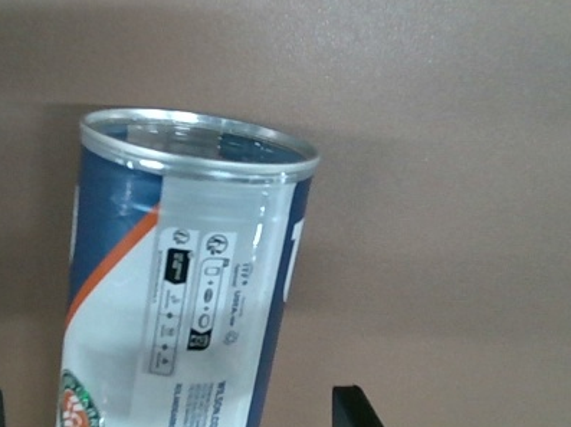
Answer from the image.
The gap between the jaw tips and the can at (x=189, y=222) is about 0.06 m.
